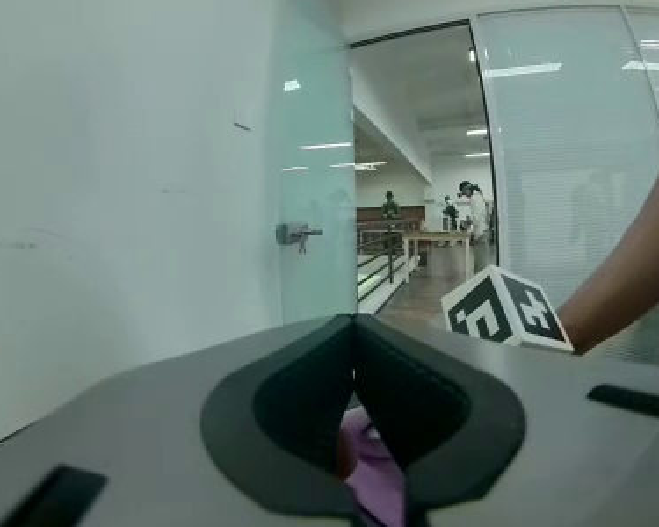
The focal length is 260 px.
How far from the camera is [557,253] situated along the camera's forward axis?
1.214 meters

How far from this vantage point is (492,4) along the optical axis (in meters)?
0.959

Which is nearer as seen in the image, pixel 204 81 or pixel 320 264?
pixel 204 81

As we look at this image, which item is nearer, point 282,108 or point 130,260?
point 130,260

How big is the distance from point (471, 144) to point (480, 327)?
2.004 metres

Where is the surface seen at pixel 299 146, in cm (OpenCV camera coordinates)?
(-14.4, -52.1, 111.6)

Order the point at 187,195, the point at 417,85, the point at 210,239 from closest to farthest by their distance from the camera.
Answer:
the point at 187,195, the point at 210,239, the point at 417,85

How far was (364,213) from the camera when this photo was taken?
2476mm

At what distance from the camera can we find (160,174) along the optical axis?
2.155ft

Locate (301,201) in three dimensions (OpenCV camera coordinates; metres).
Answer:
(-0.122, -0.261, 1.106)

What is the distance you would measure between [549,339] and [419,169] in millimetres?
2111

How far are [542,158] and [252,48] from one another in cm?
157.7

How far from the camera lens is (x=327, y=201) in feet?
4.292

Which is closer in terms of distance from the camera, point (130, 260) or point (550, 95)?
point (130, 260)

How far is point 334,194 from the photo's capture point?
1.374 m

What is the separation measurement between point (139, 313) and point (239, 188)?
51.7 centimetres

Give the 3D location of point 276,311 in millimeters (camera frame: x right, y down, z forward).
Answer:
(-227, 212, 1178)

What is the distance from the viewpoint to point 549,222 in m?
1.195

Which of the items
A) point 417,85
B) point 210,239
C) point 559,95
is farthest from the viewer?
point 417,85

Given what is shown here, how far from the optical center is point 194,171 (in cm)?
74.6

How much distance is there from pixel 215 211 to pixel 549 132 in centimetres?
170.6

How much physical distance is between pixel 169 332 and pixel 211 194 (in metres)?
0.446

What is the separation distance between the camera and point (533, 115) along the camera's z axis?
1.076 metres
